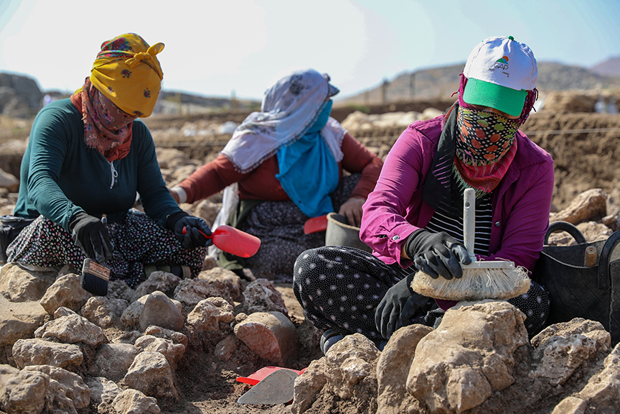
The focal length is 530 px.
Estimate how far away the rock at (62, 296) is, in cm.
238.9
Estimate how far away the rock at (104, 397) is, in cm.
187.3
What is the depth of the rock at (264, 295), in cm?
275.0
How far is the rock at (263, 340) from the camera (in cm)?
240.0
